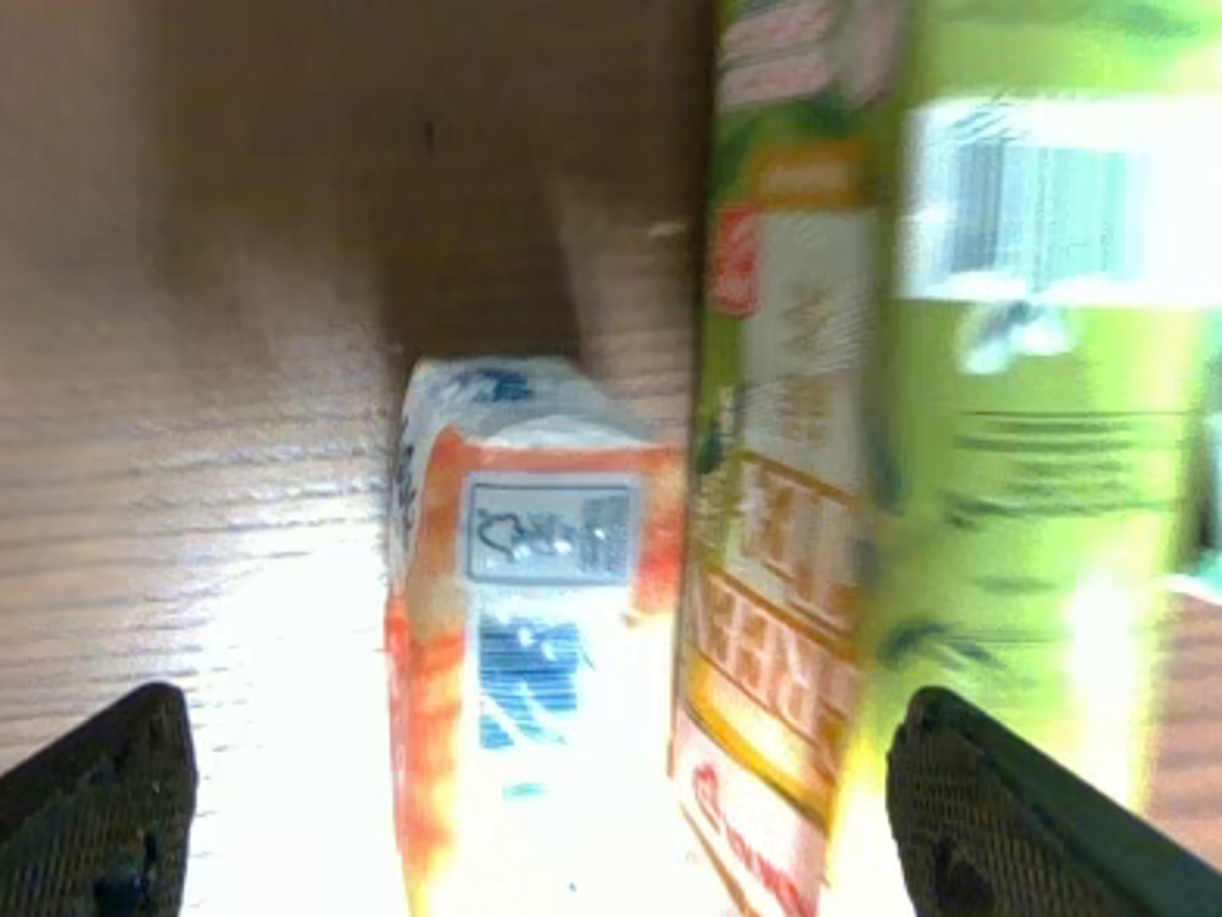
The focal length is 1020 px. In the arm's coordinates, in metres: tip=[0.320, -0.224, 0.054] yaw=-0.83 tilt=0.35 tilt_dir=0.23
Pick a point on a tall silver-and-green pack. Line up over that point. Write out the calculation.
Tall silver-and-green pack: at (967, 244)
Spot straight below the gripper: (505, 687)
Offset right in the picture ≈ 0.043 m
Offset up in the picture ≈ 0.047 m
Picture right, in the arm's axes = (cos(yaw), sin(yaw)) = (cos(-0.83), sin(-0.83)) = (0.675, -0.738)
Picture up, in the arm's axes = (-sin(yaw), cos(yaw)) = (0.738, 0.675)
Move = offset right × picture right + offset up × picture up = 0.043 × (0.675, -0.738) + 0.047 × (0.738, 0.675) = (0.064, 0.000) m
New position = tip + move = (0.320, -0.224) + (0.064, 0.000) = (0.384, -0.224) m
Distance to move = √(0.064² + 0.000²) = 0.064 m
Lined up already (within 0.02 m)? 0.064 ≥ 0.02, so no
